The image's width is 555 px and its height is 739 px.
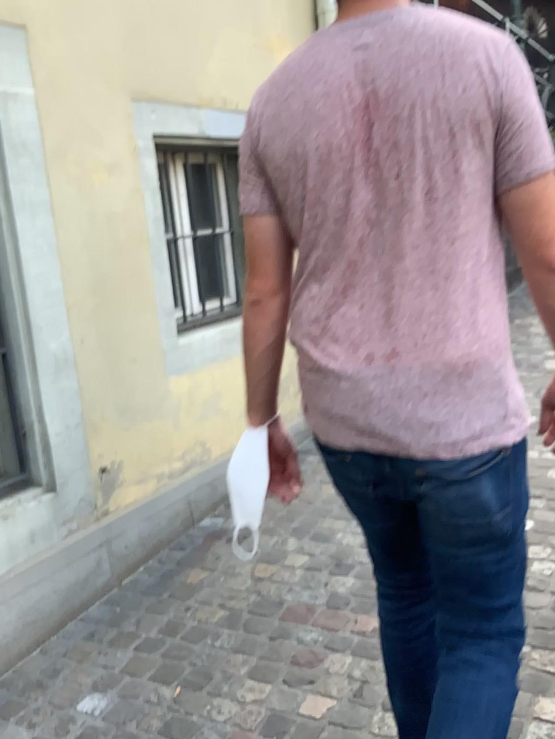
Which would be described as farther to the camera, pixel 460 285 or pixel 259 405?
pixel 259 405

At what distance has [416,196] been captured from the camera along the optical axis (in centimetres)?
131

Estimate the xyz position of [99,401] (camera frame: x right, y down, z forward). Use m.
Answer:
(-0.63, 0.11, 3.06)

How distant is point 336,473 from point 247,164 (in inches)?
21.7

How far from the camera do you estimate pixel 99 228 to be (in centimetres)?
304

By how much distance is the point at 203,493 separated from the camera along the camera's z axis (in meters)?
3.48

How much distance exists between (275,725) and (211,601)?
2.27ft

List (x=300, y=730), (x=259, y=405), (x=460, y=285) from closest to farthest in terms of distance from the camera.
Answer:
(x=460, y=285) < (x=259, y=405) < (x=300, y=730)

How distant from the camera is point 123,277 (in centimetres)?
311

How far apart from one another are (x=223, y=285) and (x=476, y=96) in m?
2.75

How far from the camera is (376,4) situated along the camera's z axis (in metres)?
1.41

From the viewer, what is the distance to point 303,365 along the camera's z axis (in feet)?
4.77

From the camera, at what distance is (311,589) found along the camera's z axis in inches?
111

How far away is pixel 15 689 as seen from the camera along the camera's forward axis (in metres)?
2.47

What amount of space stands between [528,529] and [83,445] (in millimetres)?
1586

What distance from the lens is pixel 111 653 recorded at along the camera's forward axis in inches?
102

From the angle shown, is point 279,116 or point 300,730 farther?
point 300,730

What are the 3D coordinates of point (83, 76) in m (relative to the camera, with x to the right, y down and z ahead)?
(-0.65, -0.99, 2.94)

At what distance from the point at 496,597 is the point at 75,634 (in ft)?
5.54

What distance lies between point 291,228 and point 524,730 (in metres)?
1.41

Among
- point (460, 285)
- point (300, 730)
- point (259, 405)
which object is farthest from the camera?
point (300, 730)

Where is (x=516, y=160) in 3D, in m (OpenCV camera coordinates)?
(0.37, -0.32, 1.33)

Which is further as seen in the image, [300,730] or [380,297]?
[300,730]
